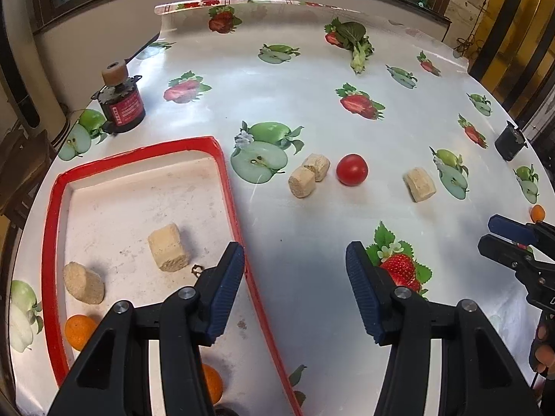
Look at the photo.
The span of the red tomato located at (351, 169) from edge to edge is 3 cm.
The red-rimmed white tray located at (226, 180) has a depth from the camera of 20 cm.
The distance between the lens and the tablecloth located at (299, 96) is 33 cm.
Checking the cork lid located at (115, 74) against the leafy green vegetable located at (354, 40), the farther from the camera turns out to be the leafy green vegetable.
